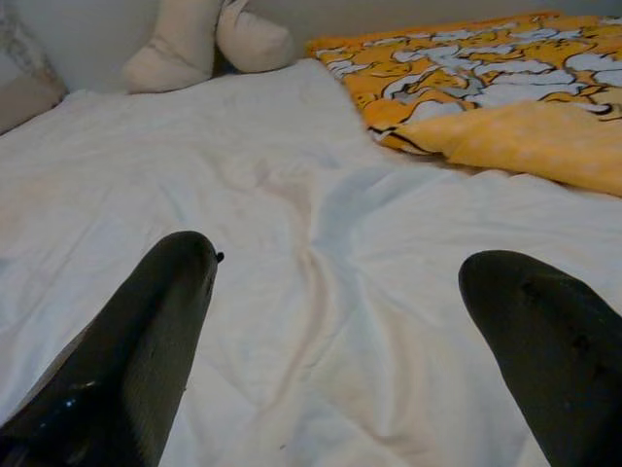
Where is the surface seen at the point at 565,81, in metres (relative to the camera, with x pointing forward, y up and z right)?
(0.606, 0.230, 0.394)

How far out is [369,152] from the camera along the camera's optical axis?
0.48 meters

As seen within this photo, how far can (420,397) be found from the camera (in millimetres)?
210

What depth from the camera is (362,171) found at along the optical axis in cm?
41.9

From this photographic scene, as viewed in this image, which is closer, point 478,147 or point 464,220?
point 464,220

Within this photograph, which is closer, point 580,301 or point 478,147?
point 580,301

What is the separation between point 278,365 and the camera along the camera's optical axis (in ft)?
0.77

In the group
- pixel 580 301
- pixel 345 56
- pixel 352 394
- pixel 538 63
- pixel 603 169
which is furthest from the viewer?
pixel 345 56

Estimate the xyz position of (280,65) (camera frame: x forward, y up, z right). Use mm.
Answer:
(1068, 447, -83)

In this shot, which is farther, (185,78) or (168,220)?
(185,78)

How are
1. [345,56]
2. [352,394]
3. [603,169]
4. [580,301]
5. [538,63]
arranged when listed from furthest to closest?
[345,56], [538,63], [603,169], [352,394], [580,301]

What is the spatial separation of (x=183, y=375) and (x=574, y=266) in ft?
0.92

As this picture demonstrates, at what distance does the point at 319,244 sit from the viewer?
0.33 metres

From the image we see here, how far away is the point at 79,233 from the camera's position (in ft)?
1.37

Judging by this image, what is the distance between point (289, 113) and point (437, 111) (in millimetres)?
270

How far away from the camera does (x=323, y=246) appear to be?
323 millimetres

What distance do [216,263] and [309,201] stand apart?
0.28 metres

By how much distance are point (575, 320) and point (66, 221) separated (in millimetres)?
496

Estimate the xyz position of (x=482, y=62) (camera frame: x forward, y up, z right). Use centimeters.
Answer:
(77.5, 33.1, 34.0)

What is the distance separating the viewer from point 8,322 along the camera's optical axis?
1.001ft

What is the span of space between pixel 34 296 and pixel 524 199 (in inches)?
16.82

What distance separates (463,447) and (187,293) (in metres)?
0.17

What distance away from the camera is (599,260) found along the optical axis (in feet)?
0.88
